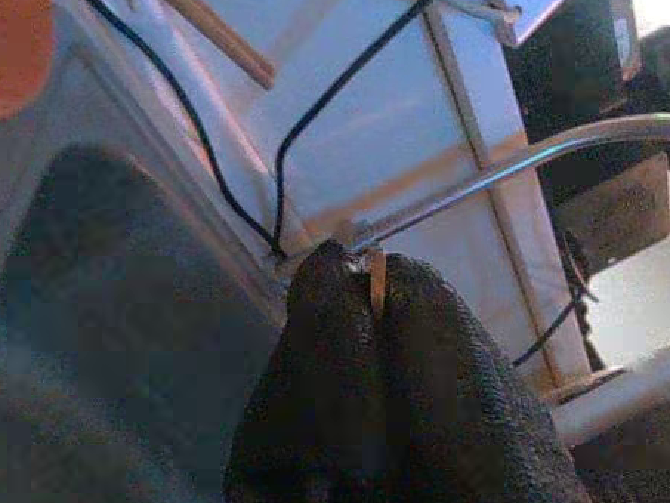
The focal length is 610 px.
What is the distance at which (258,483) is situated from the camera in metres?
0.062

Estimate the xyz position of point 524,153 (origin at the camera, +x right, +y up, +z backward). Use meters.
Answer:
(0.142, 0.073, -0.445)

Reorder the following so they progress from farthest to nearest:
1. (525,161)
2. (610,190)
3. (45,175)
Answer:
(610,190), (525,161), (45,175)

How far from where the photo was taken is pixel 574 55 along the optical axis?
552mm

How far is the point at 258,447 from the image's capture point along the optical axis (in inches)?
2.53

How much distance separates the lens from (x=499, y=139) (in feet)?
1.561

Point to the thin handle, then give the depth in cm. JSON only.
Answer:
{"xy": [374, 284], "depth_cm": 8.5}

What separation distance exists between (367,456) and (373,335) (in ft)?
0.061

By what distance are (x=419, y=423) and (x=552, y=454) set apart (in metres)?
0.014

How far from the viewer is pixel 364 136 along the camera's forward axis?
471mm

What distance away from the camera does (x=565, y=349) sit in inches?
24.94

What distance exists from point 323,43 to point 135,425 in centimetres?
32.0

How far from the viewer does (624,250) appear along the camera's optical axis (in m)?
0.662

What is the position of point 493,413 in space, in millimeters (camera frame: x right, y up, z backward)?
(16, -17, -62)

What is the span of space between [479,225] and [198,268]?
0.278m

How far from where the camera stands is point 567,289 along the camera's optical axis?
596 millimetres

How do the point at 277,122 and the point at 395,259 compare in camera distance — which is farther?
the point at 277,122

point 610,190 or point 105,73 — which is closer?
point 105,73
